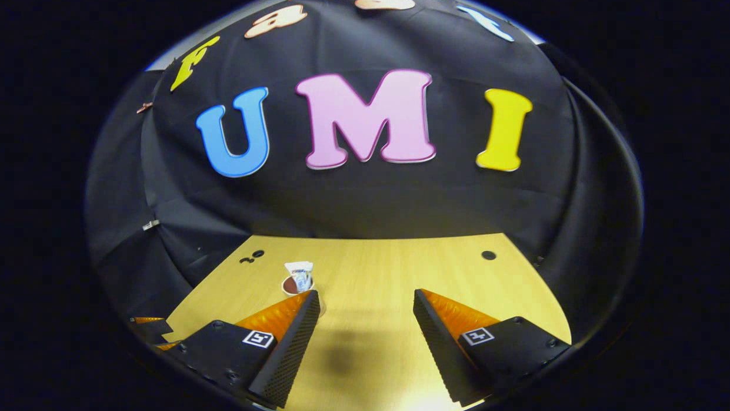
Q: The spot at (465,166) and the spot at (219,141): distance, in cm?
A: approx. 77.0 centimetres
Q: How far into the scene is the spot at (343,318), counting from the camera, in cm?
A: approx. 37.0 centimetres
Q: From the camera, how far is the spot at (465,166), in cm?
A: approx. 48.8 centimetres
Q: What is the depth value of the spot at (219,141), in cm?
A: approx. 44.0 centimetres
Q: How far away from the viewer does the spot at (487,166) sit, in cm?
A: approx. 47.6 centimetres
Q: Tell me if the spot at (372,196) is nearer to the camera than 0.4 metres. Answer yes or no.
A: no
